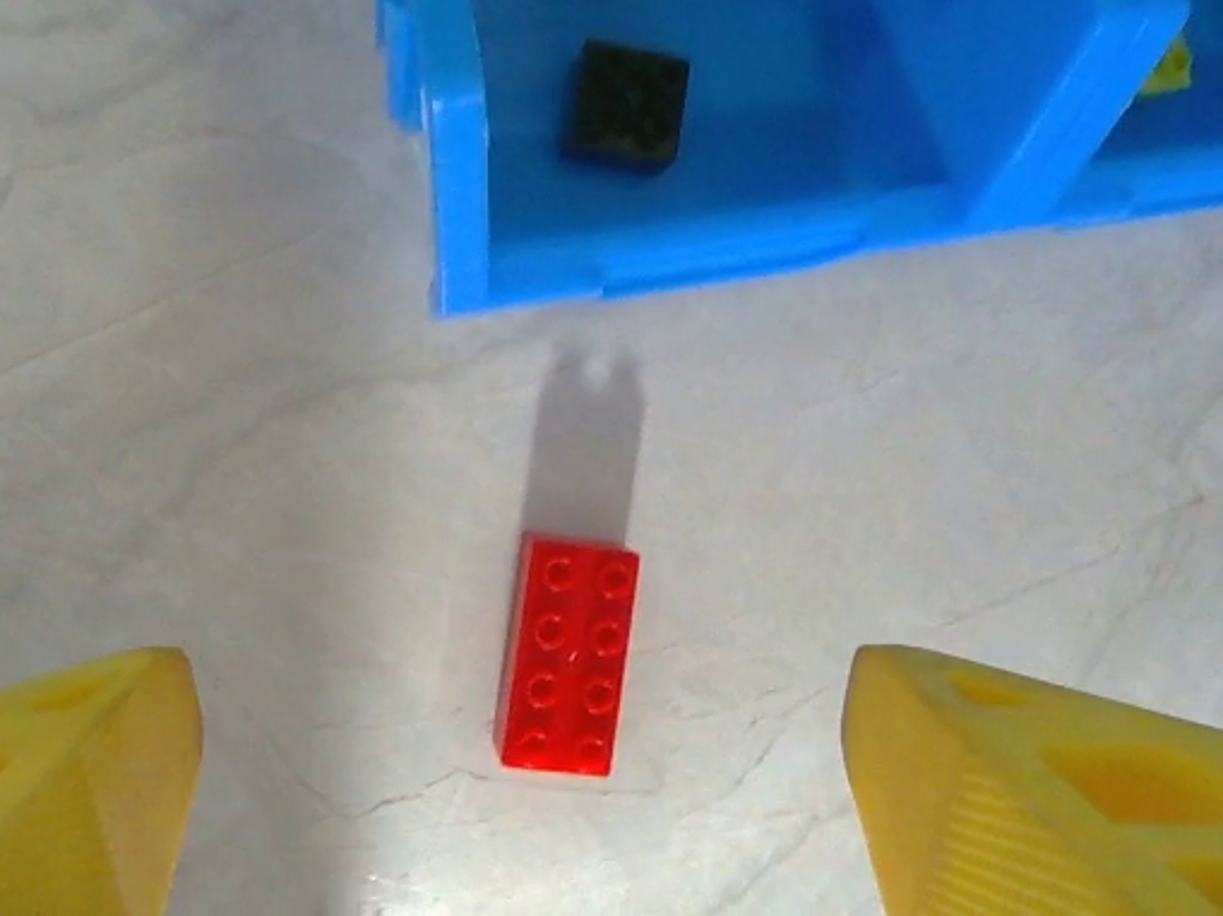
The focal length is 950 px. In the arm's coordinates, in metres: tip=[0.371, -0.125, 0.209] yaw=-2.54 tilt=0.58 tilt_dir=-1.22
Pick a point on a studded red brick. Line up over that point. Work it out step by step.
Studded red brick: pixel (570, 652)
Going straight down, the gripper lands at: (409, 529)
Error right in the picture: about 0.043 m
Error up in the picture: about -0.032 m
Picture right, in the arm's axes = (cos(yaw), sin(yaw)) = (cos(-2.54), sin(-2.54)) = (-0.824, -0.566)
Picture up, in the arm's axes = (-sin(yaw), cos(yaw)) = (0.566, -0.824)
Move = error right * picture right + error up * picture up = 0.043 * (-0.824, -0.566) + (-0.032) * (0.566, -0.824) = (-0.054, 0.002) m
Goal = tip + move = (0.371, -0.125) + (-0.054, 0.002) = (0.317, -0.123) m
Length of the move = sqrt((-0.054)^2 + 0.002^2) = 0.054 m
Lined up before moving (within 0.02 m)? 0.054 >= 0.02, so no
